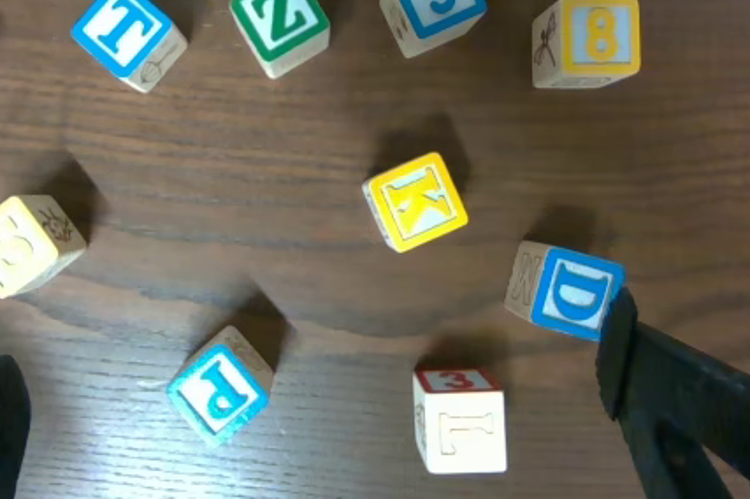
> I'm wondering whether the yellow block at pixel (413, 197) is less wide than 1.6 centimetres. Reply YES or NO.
NO
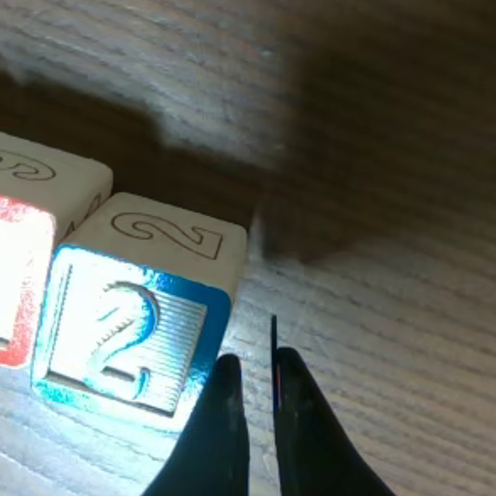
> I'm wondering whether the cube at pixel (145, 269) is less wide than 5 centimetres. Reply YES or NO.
YES
